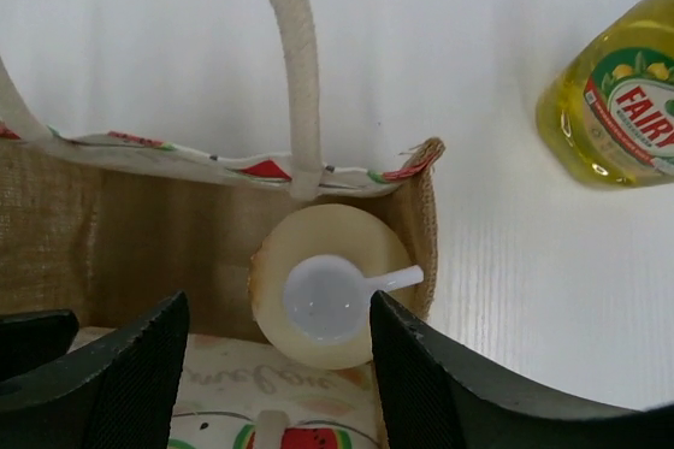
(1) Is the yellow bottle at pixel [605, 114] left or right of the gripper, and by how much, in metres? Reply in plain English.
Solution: To be in line with the yellow bottle at pixel [605, 114], the fingertips should slide 0.174 metres to the right.
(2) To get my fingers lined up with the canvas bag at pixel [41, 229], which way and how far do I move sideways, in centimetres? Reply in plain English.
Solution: Centering the tool tip on the canvas bag at pixel [41, 229] calls for a sideways translation of 13.4 centimetres to the left.
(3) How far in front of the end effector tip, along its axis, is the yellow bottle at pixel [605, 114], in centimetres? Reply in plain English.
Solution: To be level with the yellow bottle at pixel [605, 114], the gripper must still advance 12.8 centimetres.
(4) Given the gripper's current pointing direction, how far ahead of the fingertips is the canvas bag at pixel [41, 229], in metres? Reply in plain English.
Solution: The approach-axis offset between the TCP and the canvas bag at pixel [41, 229] is 0.090 metres.
